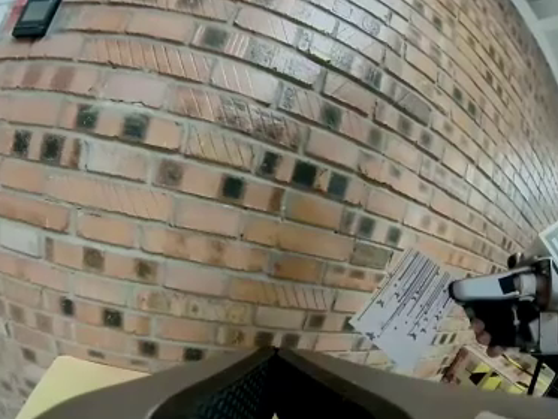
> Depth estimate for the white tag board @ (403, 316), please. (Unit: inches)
Seen from the camera, the white tag board @ (403, 316) lies at a depth of 9.4 in.
